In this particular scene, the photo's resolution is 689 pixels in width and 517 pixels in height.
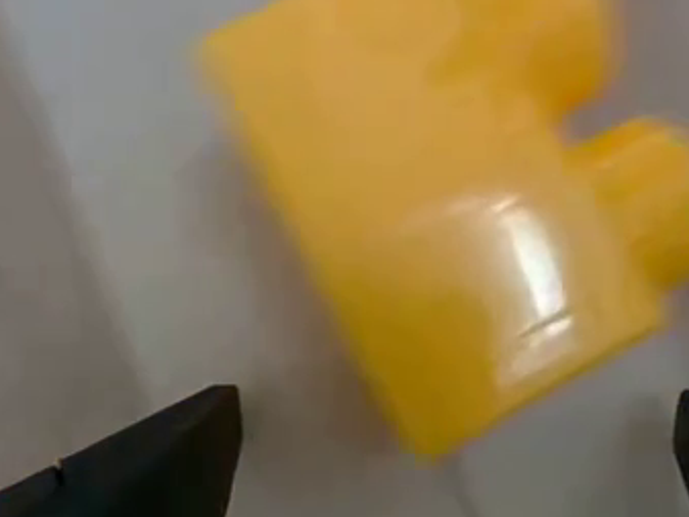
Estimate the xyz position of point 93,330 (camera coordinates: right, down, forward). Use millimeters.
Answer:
(-42, 12, 116)

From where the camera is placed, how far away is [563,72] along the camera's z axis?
0.093m

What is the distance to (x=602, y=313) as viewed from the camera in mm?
83

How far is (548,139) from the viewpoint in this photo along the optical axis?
0.088m

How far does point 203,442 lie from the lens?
0.091 meters

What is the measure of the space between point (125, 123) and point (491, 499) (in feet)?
0.300

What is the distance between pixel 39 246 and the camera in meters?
0.119

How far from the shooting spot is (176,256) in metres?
0.118

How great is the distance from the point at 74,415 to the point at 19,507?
0.049 meters

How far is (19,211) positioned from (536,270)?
0.089 meters

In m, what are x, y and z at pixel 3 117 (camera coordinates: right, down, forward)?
(-0.060, -0.025, 0.124)

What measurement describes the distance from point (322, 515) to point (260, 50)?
7.3cm

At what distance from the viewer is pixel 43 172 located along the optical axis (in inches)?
4.79

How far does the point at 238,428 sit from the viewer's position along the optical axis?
10.7 centimetres

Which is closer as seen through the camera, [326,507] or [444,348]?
[444,348]

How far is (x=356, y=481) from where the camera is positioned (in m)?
0.110

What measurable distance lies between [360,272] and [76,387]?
0.194 feet

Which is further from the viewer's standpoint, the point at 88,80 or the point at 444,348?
the point at 88,80

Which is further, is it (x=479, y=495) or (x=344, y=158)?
(x=479, y=495)

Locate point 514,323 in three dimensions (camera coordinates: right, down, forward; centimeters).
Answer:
(2.2, 0.8, 8.3)
